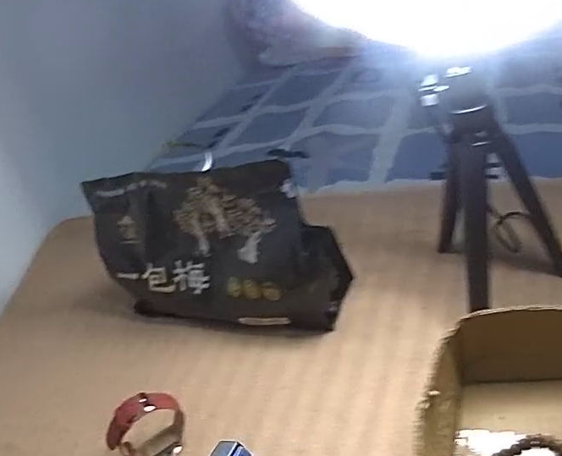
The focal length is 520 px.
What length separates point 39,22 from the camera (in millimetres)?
703

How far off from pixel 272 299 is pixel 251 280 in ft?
0.075

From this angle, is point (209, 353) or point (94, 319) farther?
point (94, 319)

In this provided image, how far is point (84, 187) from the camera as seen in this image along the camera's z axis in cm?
47.8

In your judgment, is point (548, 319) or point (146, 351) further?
point (146, 351)

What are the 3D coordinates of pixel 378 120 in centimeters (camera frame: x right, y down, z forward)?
(14.1, -16.4, 76.7)

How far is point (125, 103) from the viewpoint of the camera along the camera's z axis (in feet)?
2.932

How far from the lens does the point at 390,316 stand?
414 millimetres

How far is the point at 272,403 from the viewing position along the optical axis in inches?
14.87

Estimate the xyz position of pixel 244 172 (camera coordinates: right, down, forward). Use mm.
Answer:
(-28, -41, 380)

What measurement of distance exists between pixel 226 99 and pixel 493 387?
0.933 meters

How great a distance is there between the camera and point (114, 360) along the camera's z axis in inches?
18.93

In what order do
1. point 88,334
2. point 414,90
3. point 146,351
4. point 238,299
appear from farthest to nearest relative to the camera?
point 414,90 → point 88,334 → point 146,351 → point 238,299

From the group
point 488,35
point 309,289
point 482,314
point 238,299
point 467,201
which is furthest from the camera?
point 238,299

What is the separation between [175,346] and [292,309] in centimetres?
12.8

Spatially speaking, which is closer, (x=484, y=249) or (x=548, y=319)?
(x=548, y=319)

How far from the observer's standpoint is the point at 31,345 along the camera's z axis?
21.62 inches

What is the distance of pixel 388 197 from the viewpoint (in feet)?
1.837

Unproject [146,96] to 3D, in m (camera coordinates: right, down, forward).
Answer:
(-0.261, -0.250, 0.942)

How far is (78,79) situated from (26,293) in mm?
349

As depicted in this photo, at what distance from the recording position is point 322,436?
338 millimetres

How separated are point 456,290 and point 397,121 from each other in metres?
0.401

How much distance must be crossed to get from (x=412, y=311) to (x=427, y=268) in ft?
0.179
